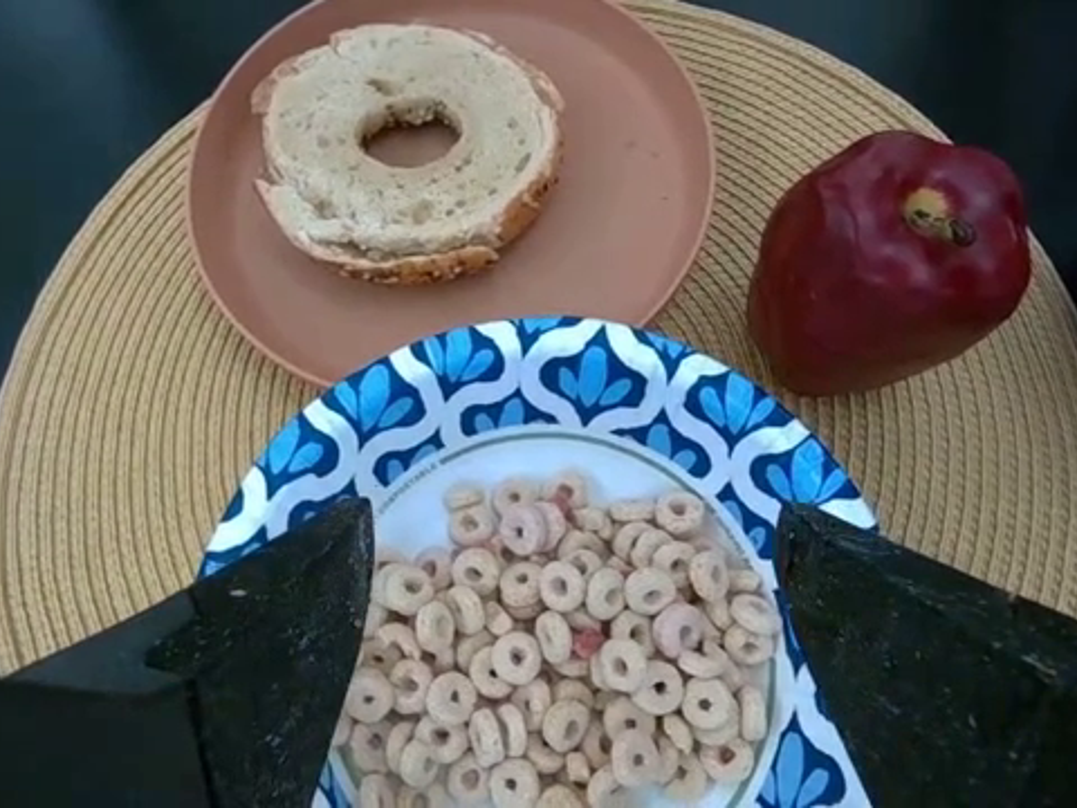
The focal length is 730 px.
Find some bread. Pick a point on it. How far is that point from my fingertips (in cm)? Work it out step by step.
Where the fingertips would meet: pixel (585, 529), depth ≈ 10.9 cm
Bread: pixel (404, 225), depth ≈ 24.1 cm
Ahead = object depth − fingertip depth = 24.1 − 10.9 = 13.2 cm
Right of the fingertips ≈ -4.7 cm
Down from the fingertips ≈ -7.8 cm
Total distance = √(ahead² + right² + down²) = √(13.2² + (-4.7)² + (-7.8)²) = 16.0 cm
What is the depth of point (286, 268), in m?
0.257
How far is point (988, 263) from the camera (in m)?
0.171
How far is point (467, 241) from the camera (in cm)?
24.1
